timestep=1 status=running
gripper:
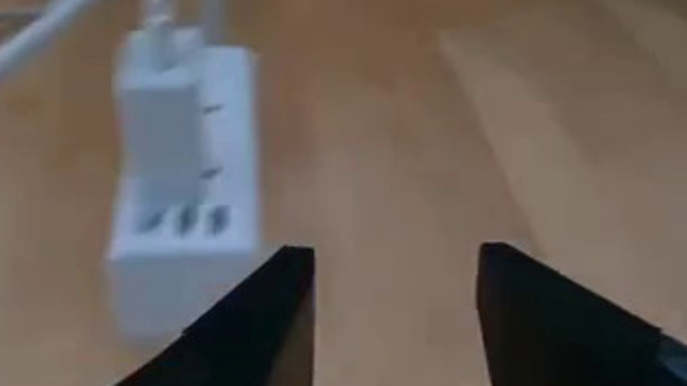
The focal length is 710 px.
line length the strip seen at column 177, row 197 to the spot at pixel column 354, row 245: 82 millimetres.
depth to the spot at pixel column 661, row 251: 308 millimetres.
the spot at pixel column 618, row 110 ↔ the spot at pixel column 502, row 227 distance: 131 millimetres.
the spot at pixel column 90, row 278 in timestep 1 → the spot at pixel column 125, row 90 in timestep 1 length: 83 millimetres.
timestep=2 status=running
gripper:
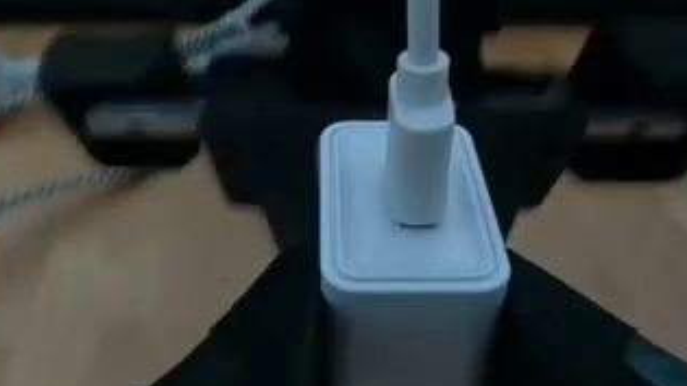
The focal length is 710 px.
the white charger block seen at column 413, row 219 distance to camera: 97 millimetres.
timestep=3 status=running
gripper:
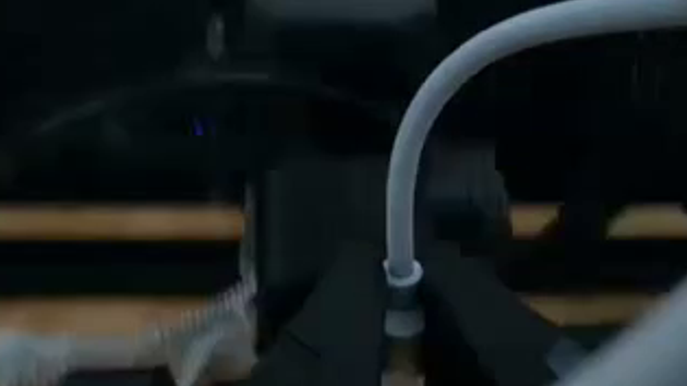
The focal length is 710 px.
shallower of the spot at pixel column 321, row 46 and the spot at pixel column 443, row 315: The spot at pixel column 443, row 315.
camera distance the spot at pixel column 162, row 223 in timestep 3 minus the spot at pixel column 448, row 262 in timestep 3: 532 millimetres.
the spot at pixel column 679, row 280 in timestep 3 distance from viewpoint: 557 millimetres.
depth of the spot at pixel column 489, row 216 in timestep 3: 187 millimetres.
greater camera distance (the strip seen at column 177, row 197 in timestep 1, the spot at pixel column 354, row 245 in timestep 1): The spot at pixel column 354, row 245 in timestep 1.
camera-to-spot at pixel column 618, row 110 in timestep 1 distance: 391 millimetres.
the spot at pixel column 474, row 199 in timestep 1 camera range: 322 millimetres.
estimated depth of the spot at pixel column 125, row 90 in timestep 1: 221 millimetres.
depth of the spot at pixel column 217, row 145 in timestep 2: 176 millimetres.
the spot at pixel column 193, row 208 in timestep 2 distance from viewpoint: 302 millimetres.
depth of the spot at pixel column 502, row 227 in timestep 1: 310 millimetres.
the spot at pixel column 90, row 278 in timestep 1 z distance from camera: 266 millimetres.
